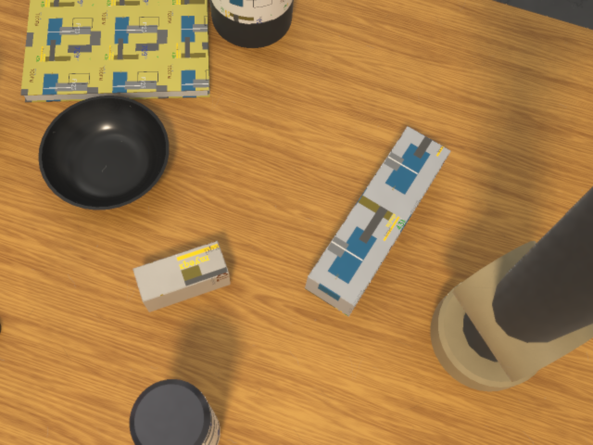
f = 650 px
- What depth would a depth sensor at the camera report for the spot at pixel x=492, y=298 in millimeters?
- 480 mm or so.
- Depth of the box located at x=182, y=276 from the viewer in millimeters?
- Maybe 560 mm.
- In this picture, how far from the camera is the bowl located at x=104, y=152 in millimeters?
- 636 mm, roughly.
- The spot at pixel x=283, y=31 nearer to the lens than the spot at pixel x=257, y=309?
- no
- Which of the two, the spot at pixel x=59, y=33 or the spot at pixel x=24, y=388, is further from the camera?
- It's the spot at pixel x=59, y=33.
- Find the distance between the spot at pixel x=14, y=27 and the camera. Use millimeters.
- I'd estimate 689 mm.
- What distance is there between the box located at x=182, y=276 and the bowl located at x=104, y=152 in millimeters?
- About 164 mm apart.
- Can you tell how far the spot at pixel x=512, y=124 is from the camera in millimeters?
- Approximately 680 mm.
